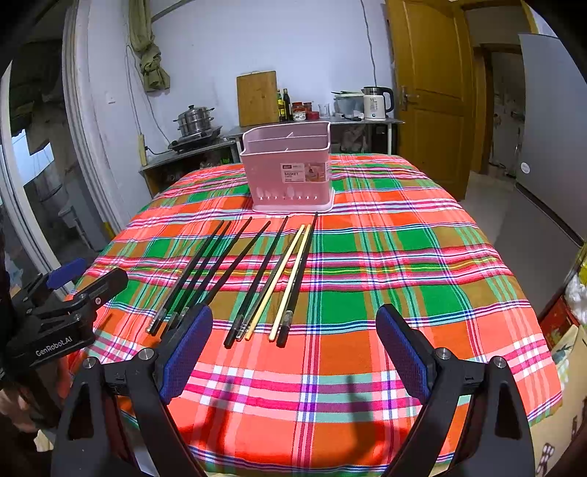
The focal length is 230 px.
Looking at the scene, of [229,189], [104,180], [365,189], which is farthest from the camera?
[104,180]

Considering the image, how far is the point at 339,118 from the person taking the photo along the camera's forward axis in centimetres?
144.0

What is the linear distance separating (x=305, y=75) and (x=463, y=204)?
1.809 meters

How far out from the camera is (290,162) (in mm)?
336

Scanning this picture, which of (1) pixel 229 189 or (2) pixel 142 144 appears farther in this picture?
(2) pixel 142 144

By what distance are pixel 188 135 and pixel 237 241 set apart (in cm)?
135.0

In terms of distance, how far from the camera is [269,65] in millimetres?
1338

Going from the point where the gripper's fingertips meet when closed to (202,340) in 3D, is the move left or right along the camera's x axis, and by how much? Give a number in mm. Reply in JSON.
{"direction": "left", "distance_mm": 43}

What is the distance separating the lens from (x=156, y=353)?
0.067 m

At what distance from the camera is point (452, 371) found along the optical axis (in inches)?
2.21

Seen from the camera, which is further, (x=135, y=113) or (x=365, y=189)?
(x=135, y=113)

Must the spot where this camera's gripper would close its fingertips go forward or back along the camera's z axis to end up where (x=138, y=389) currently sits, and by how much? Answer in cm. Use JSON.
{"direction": "back", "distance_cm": 8.0}

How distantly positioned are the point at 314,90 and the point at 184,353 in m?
1.901

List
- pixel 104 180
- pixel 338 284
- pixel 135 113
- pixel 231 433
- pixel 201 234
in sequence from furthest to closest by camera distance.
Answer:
1. pixel 135 113
2. pixel 104 180
3. pixel 201 234
4. pixel 338 284
5. pixel 231 433

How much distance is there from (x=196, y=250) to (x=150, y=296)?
0.104 metres

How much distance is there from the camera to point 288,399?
151mm

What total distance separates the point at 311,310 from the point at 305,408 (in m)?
0.101

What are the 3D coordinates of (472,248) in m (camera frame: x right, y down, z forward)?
(0.257, 0.003, 0.245)

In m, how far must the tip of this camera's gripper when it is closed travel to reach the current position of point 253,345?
0.097

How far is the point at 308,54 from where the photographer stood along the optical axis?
128.3cm

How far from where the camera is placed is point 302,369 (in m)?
0.173

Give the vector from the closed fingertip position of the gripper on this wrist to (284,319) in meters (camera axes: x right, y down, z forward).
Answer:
(-0.009, 0.035, 0.084)

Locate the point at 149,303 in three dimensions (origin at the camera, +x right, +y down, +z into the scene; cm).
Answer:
(-19.1, 7.7, 25.3)

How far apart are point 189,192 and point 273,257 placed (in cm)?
37.1

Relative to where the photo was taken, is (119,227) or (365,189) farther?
(119,227)

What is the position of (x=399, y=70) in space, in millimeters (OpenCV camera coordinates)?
(746, -1217, 1075)

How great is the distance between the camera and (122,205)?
117.3cm
